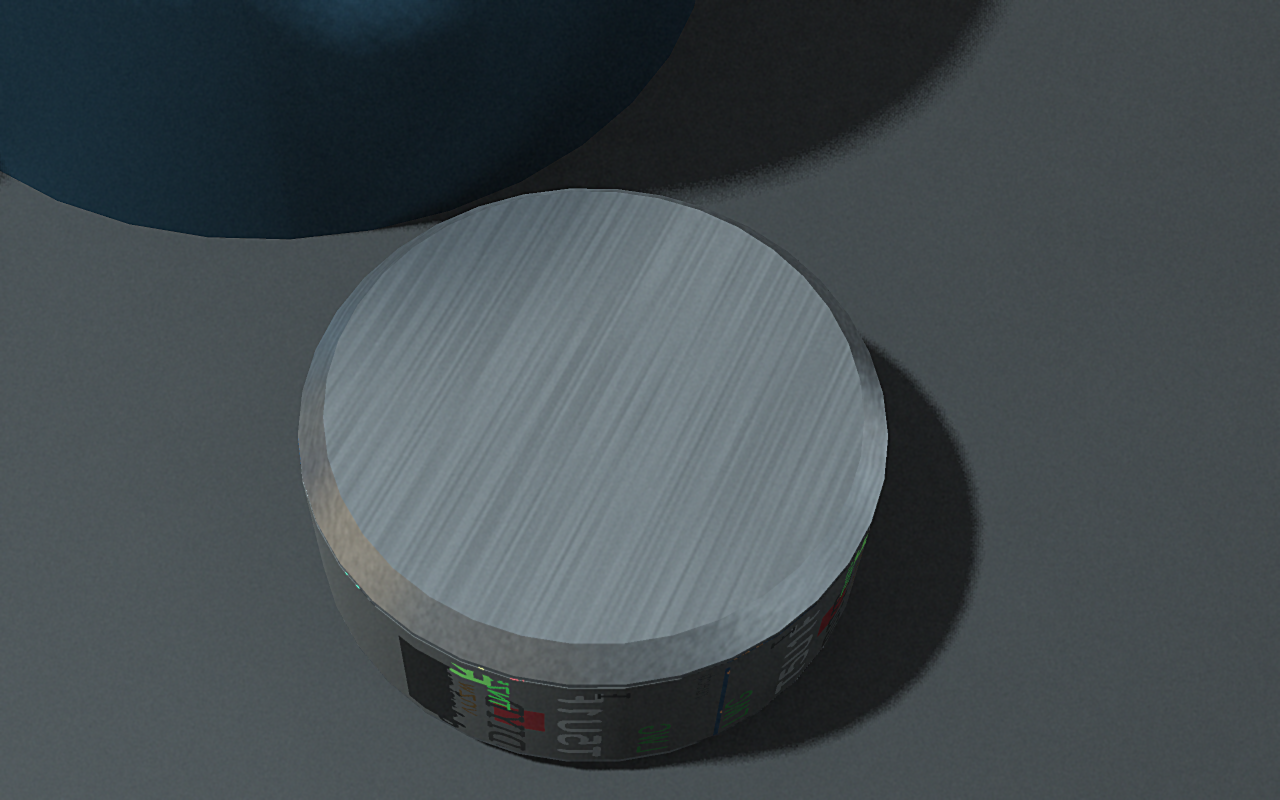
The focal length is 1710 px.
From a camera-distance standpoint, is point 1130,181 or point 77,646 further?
point 1130,181

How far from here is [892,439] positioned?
28.4cm

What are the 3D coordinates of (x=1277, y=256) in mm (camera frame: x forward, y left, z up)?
(309, -115, 26)

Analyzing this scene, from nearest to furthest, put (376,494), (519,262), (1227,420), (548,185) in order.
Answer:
(376,494) → (519,262) → (1227,420) → (548,185)

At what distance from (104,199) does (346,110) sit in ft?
0.171

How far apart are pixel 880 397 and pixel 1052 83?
0.360 ft

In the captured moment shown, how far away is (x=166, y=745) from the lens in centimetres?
25.0

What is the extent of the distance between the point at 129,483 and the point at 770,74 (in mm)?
142

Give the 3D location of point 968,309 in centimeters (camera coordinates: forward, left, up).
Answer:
(30.0, -5.7, 1.6)

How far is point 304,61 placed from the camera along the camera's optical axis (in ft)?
0.873

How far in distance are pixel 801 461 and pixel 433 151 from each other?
0.093m

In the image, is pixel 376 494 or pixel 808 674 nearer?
pixel 376 494

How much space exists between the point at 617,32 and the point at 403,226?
0.168ft

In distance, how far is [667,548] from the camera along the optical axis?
0.760 ft

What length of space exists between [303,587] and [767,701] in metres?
0.074

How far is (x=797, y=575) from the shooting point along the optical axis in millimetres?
231

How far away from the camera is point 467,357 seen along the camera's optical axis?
0.248 m

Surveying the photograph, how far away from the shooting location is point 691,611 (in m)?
0.227

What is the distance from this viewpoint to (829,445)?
0.242 m

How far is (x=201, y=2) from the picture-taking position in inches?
9.98

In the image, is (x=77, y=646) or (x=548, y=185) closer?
(x=77, y=646)

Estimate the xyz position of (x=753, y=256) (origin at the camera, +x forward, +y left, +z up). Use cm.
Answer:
(26.0, -1.7, 2.2)

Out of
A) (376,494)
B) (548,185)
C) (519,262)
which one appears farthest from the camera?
(548,185)
